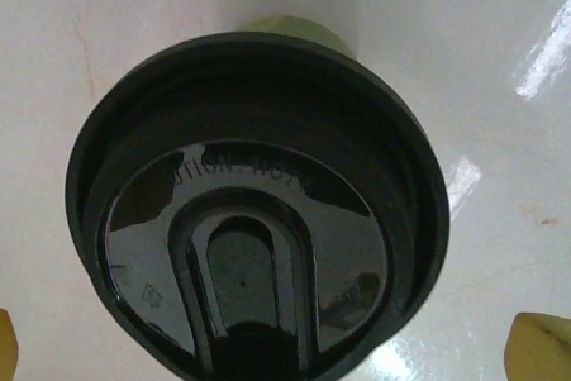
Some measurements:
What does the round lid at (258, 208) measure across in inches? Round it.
A gripper closing on the round lid at (258, 208) needs an opening of about 3 inches.
